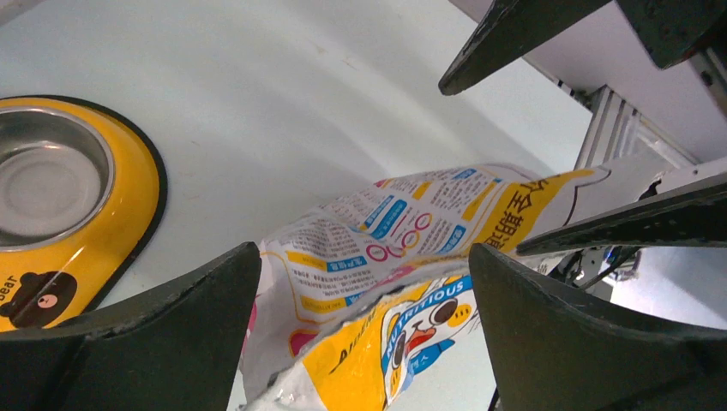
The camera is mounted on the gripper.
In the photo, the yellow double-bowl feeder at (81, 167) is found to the left of the gripper.
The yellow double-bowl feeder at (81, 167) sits fifteen inches from the camera.
